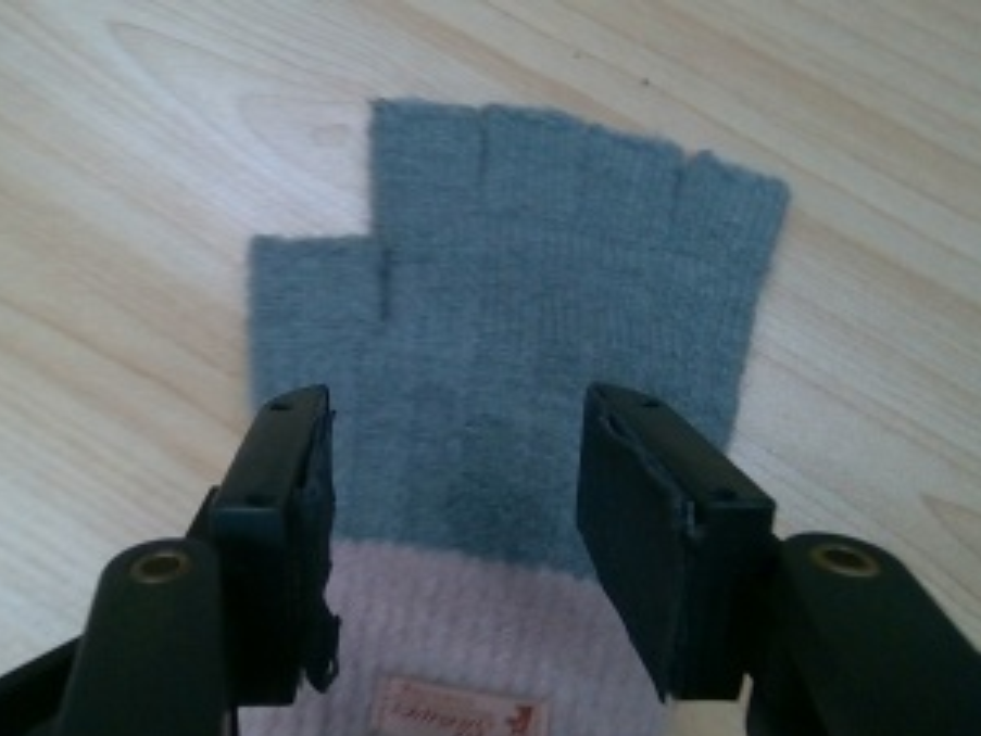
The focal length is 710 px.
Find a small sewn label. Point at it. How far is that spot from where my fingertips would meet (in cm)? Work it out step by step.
Where the fingertips would meet: pixel (452, 431), depth: about 11.2 cm
Small sewn label: pixel (438, 714), depth: about 12.9 cm
Ahead = object depth - fingertip depth = 12.9 - 11.2 = 1.7 cm
Right of the fingertips: about -0.1 cm
Down from the fingertips: about 5.3 cm
Straight-line distance = sqrt(ahead^2 + right^2 + down^2) = sqrt(1.7^2 + (-0.1)^2 + 5.3^2) = 5.6 cm
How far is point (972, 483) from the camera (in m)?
0.154
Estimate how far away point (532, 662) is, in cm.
13.2
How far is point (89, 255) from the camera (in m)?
0.164
